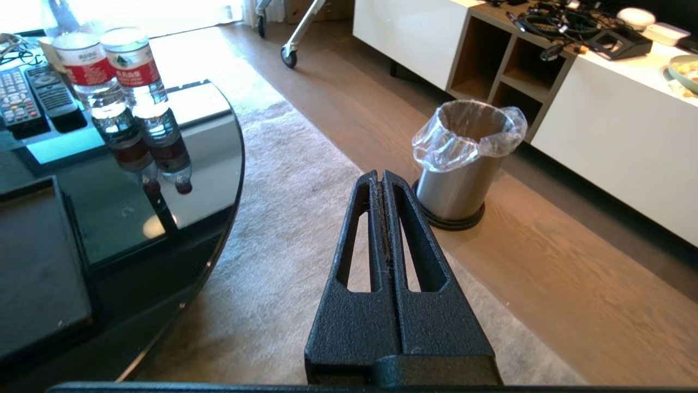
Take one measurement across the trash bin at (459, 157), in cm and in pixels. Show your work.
Actual size ≈ 23.1 cm
Endpoints: (416, 133), (494, 176)
Size in the image = √((494 − 416)² + (176 − 133)²) = 89 px
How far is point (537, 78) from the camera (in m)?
1.116
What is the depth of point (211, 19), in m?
1.972
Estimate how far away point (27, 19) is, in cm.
159.8
